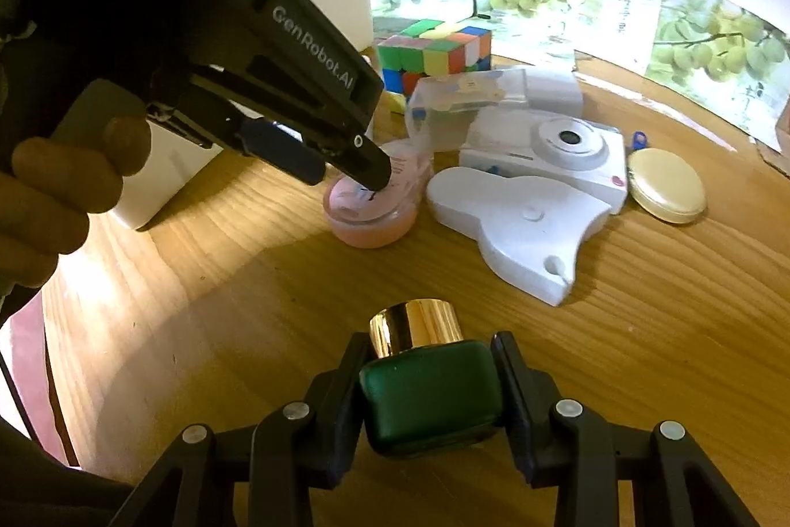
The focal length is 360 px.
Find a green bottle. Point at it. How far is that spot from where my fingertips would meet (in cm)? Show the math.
Where the fingertips would meet: at (437, 348), depth: about 12.9 cm
Green bottle: at (432, 390), depth: about 8.4 cm
Forward = object depth - fingertip depth = 8.4 - 12.9 = -4.5 cm
Right of the fingertips: about -0.1 cm
Down from the fingertips: about -0.1 cm
Total distance = sqrt(forward^2 + right^2 + down^2) = sqrt((-4.5)^2 + (-0.1)^2 + (-0.1)^2) = 4.5 cm
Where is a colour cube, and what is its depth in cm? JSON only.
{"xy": [429, 47], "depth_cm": 18.4}
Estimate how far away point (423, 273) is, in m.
0.161
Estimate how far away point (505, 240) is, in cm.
14.6
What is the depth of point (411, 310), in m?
0.103
